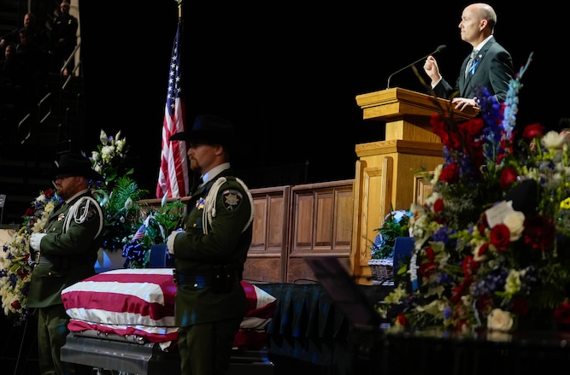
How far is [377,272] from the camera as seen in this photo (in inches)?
360

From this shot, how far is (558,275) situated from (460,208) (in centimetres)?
51

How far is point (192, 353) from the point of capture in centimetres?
732

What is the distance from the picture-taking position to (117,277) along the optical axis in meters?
8.75

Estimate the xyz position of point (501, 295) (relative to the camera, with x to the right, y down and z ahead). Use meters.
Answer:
(0.55, 0.28, 4.82)

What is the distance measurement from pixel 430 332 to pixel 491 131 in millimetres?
1450

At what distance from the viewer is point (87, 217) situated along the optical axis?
10362 millimetres

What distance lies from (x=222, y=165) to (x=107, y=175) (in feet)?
20.9

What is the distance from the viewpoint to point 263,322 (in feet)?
27.5

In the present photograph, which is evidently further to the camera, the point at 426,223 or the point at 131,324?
the point at 131,324

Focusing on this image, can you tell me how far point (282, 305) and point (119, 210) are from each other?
11.9ft

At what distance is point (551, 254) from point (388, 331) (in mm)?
967

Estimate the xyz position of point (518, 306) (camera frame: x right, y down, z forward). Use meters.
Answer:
(0.59, 0.30, 4.78)

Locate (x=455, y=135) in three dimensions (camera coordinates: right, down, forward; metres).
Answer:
(0.48, -0.15, 5.38)

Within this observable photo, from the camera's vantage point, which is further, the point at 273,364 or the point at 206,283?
the point at 273,364

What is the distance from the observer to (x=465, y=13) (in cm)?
965

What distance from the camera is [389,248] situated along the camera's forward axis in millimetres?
9436

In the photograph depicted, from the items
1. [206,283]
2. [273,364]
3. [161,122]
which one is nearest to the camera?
[206,283]

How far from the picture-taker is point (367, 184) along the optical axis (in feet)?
34.5

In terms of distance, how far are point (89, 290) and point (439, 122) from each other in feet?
12.2

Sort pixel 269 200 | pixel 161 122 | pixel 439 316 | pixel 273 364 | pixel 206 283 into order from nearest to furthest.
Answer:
pixel 439 316 → pixel 206 283 → pixel 273 364 → pixel 269 200 → pixel 161 122

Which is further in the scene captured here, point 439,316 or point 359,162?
point 359,162

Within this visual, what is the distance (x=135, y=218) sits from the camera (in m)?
13.0
